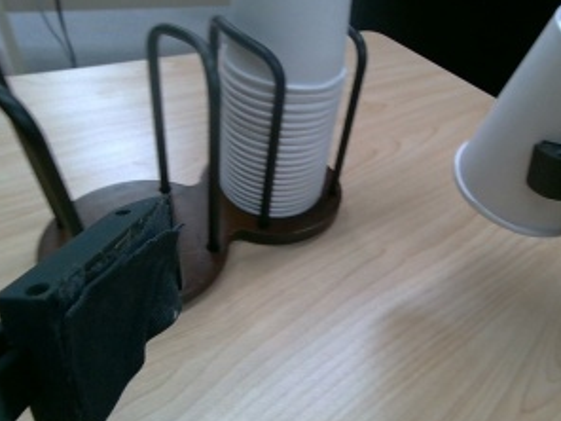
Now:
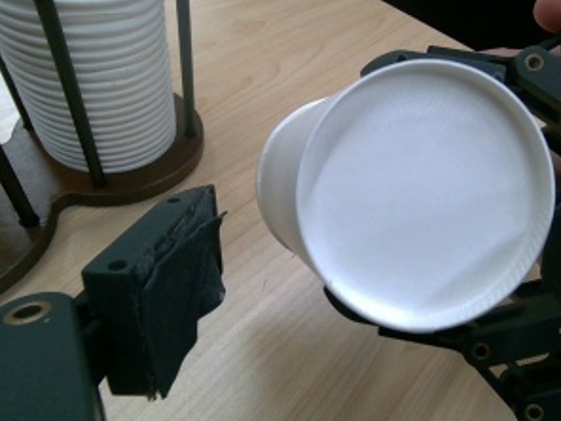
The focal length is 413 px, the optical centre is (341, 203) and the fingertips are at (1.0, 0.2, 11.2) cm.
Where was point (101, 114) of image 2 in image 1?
[283, 170]
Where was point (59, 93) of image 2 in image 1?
[262, 152]
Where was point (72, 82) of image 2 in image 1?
[275, 144]
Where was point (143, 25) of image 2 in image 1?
[328, 107]
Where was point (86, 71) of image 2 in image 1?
[285, 137]
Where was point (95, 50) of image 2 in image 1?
[295, 122]
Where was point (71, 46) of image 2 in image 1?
[283, 118]
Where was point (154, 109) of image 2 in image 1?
[316, 169]
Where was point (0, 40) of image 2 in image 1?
[228, 110]
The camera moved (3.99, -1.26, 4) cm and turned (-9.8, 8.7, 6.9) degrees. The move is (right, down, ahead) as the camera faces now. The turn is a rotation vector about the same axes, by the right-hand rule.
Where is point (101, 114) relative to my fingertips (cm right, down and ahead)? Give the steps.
Same point in image 1: (283, 170)
Lens distortion: small
With the camera's turn undone = (283, 170) rotated by (9.8, -8.7, -6.9) degrees = (206, 106)
Disparity in x = 206 - 101 = 105 px
Pixels from centre = 206 - 341 = -135 px
Depth = (focal length × move right - pixels from centre × move ahead) / disparity = (413 × 3.99 - (-135) × 4) / 105 = (1647.87 - (-540)) / 105 = 2187.87 / 105 = 20.8 cm
Right of the camera ≈ -12.2 cm
Down from the camera ≈ -4.5 cm
From the fingertips = (right, down, depth) - fingertips = (-12.2, -4.5, 20.8) - (1.0, 0.2, 11.2) = (-13.2, -4.7, 9.6) cm
Between the fingers? no
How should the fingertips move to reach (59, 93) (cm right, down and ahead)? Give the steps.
Same point in image 1: (262, 152)
Lens distortion: small
With the camera's turn undone = (262, 152) rotated by (9.8, -8.7, -6.9) degrees = (180, 89)
Disparity in x = 180 - 59 = 121 px
Pixels from centre = 180 - 341 = -161 px
Depth = (focal length × move right - pixels from centre × move ahead) / disparity = (413 × 3.99 - (-161) × 4) / 121 = (1647.87 - (-644)) / 121 = 2291.87 / 121 = 18.9 cm
Right of the camera = (x - centre x) × depth / focal length = (59 - 341) × 18.9 / 413 = -12.9 cm
Down from the camera = (y - centre y) × depth / focal length = (93 - 203) × 18.9 / 413 = -5.0 cm
From the fingertips = (right, down, depth) - fingertips = (-12.9, -5.0, 18.9) - (1.0, 0.2, 11.2) = (-13.9, -5.2, 7.7) cm
Between the fingers? no
